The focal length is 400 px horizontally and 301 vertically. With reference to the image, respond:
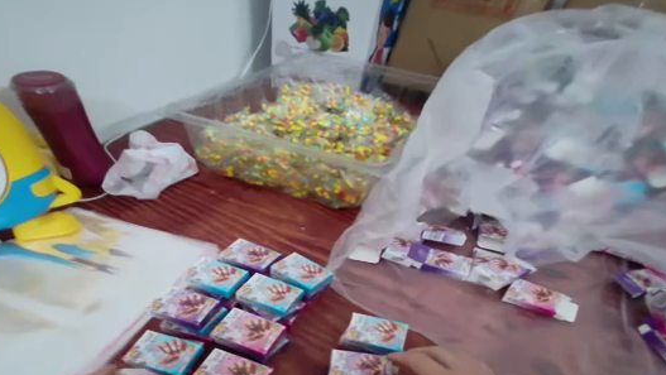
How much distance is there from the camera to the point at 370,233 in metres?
0.43

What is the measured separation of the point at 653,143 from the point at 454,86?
0.32 meters

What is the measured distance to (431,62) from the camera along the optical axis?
100.3 centimetres

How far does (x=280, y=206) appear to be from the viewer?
1.978 feet

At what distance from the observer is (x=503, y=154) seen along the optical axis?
656 millimetres

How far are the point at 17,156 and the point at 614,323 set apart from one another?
0.72 m

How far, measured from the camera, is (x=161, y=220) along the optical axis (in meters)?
0.55

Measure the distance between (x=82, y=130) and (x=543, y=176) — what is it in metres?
0.64

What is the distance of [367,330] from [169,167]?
1.281 ft

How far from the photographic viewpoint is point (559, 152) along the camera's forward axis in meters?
0.62

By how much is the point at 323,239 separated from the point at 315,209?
0.08 m

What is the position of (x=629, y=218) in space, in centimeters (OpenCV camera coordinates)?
(41.6, 6.3, 58.1)

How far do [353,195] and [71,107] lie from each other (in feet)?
1.26

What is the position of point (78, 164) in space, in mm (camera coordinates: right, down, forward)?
(-347, -37, 556)

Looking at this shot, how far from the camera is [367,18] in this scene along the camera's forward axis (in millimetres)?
872

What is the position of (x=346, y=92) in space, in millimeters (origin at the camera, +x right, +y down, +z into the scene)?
(23, -228, 861)

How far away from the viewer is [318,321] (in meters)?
0.41

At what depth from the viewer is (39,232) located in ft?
1.58
